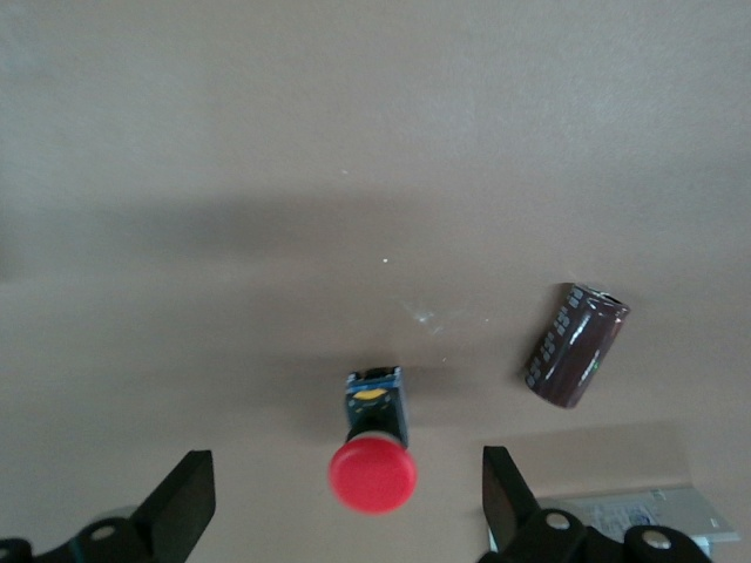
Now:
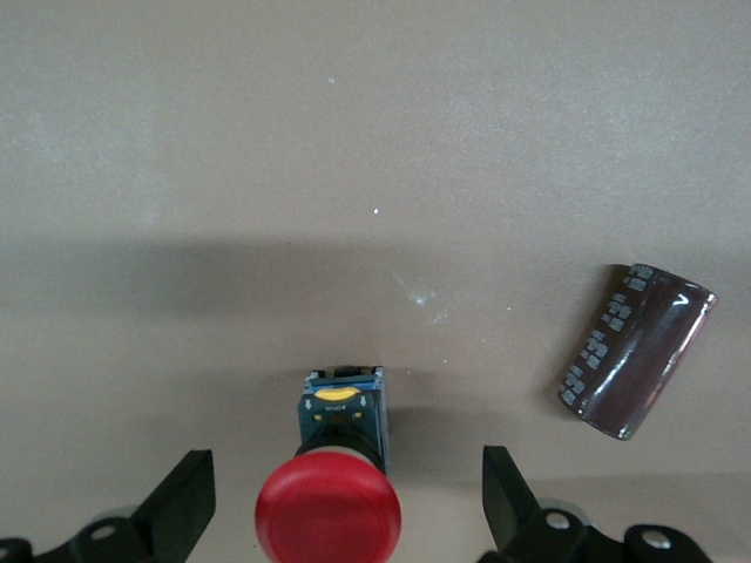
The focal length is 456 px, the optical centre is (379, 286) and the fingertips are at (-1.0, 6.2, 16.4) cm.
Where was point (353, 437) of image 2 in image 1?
[384, 422]
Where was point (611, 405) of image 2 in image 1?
[559, 387]
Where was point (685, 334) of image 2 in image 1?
[605, 337]
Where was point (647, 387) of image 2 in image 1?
[582, 374]
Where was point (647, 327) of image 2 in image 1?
[579, 334]
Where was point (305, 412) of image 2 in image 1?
[349, 407]
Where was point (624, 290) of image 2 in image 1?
[567, 305]
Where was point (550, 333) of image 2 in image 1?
[519, 334]
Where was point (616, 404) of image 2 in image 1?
[562, 386]
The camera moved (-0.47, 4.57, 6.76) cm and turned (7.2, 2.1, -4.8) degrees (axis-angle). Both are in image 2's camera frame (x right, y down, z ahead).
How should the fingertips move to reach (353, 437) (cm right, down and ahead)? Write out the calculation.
In image 1: (384, 422)
Lens distortion: small
With the camera's turn undone = (384, 422) rotated by (-7.2, -2.1, 4.8) degrees = (353, 486)
Disparity in y = 486 - 437 = 49 px
Pixels from centre = 486 - 286 = 200 px
Depth = (focal length * move down - pixels from centre * move ahead) / disparity = (456 * 4.57 - 200 * 6.76) / 49 = (2083.92 - 1352) / 49 = 731.92 / 49 = 14.9 cm
Right of the camera = (x - centre x) * depth / focal length = (353 - 379) * 14.9 / 456 = -0.8 cm
Down from the camera = (y - centre y) * depth / focal length = (437 - 286) * 14.9 / 456 = 4.9 cm
From the fingertips = (right, down, depth) - fingertips = (-0.8, 4.9, 14.9) - (-1.0, 6.2, 16.4) = (0.2, -1.3, -1.5) cm
Between the fingers? maybe
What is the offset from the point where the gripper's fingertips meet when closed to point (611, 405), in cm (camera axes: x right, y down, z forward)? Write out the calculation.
In image 1: (559, 387)
Lens distortion: small
With the camera's turn undone = (559, 387) rotated by (-7.2, -2.1, 4.8) degrees = (535, 462)
Disparity in x = 535 - 611 = -76 px
Pixels from centre = 535 - 379 = 156 px
Depth = (focal length * move right - pixels from centre * move ahead) / disparity = (456 * (-0.47) - 156 * 6.76) / (-76) = (-214.32 - 1054.56) / (-76) = -1268.88 / (-76) = 16.7 cm
Right of the camera ≈ 8.7 cm
Down from the camera ≈ 4.4 cm
From the fingertips = (right, down, depth) - fingertips = (8.7, 4.4, 16.7) - (-1.0, 6.2, 16.4) = (9.7, -1.8, 0.3) cm
Between the fingers? no
